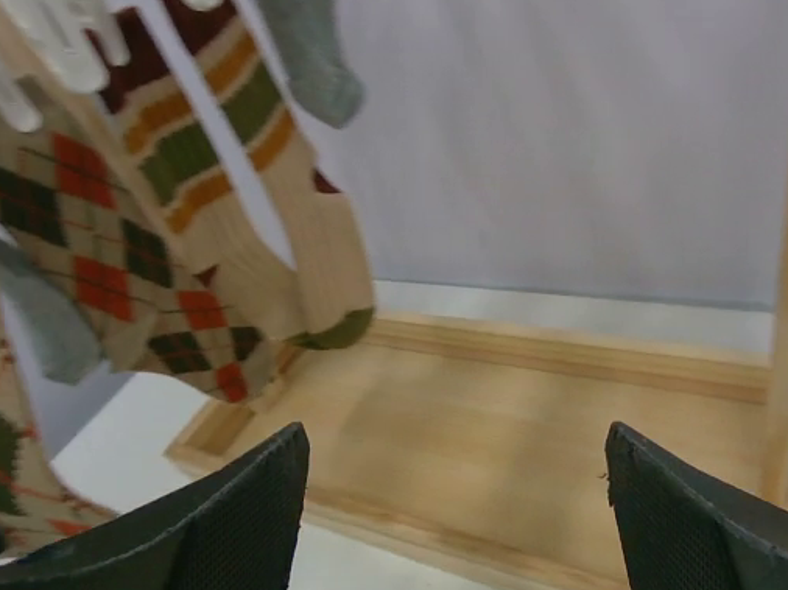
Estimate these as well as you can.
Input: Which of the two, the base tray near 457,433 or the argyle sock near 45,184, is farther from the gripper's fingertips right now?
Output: base tray
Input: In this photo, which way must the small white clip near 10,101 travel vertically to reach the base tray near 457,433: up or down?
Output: down
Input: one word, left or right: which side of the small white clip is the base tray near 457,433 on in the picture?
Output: right
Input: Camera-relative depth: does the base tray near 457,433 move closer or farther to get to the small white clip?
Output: closer
